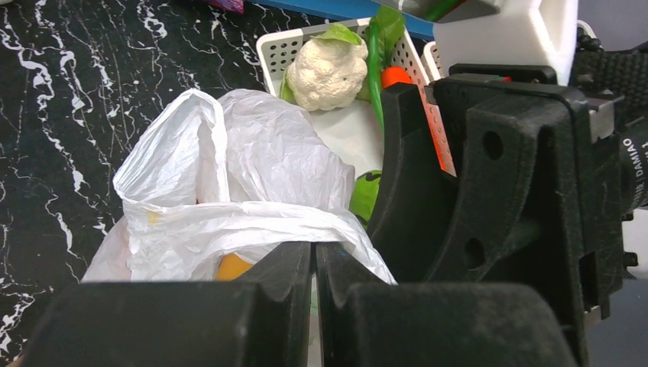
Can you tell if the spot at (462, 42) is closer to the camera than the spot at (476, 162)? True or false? False.
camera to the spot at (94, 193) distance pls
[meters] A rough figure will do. Approx. 0.42 meters.
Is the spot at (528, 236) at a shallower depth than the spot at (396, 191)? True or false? True.
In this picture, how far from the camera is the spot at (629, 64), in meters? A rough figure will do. Approx. 0.12 meters.
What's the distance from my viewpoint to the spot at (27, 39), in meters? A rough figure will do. Approx. 0.46 meters.
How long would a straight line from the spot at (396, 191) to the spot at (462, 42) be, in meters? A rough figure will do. Approx. 0.06 meters.
